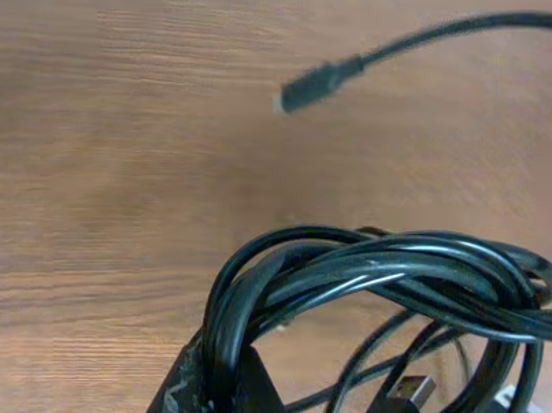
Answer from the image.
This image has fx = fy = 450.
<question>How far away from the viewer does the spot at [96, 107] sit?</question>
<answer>~300 mm</answer>
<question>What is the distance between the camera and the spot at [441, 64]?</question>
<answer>~368 mm</answer>
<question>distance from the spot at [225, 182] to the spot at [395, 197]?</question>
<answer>~121 mm</answer>
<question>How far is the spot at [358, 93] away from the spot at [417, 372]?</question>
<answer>~201 mm</answer>
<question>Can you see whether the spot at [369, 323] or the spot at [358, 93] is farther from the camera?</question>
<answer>the spot at [358, 93]</answer>
